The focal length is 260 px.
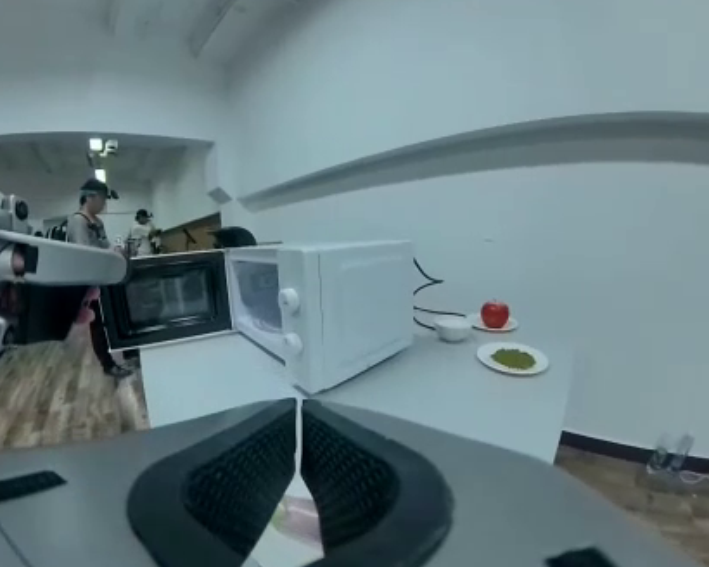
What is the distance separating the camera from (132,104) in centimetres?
165.4

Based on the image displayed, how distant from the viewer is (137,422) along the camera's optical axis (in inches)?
44.63

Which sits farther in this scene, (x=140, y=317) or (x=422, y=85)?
(x=422, y=85)

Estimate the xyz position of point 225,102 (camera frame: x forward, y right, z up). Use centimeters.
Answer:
(236.8, -139.1, 208.3)

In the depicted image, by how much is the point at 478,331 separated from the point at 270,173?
207.4cm

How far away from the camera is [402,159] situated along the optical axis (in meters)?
1.462

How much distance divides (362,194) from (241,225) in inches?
65.93

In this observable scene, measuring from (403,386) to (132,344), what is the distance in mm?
674

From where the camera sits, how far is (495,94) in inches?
37.87

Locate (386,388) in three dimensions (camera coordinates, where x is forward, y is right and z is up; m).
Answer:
(0.467, 0.062, -0.190)

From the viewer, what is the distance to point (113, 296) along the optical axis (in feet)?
1.612

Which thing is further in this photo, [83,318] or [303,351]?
[303,351]

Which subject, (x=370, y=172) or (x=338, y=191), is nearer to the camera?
(x=370, y=172)

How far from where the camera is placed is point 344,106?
147.5 cm

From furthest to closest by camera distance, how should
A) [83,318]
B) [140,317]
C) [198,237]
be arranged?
[198,237], [140,317], [83,318]

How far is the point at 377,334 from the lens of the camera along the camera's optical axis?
51.1 centimetres

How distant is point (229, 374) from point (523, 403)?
1.817 ft

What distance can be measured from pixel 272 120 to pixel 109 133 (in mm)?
1643

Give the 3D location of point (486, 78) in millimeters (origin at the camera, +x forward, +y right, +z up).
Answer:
(963, 632, 896)

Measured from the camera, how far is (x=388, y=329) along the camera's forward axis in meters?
0.536

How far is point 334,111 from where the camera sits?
5.042ft

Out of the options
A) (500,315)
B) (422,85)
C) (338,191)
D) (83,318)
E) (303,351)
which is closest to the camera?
(83,318)

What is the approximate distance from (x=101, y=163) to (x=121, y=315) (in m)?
5.616
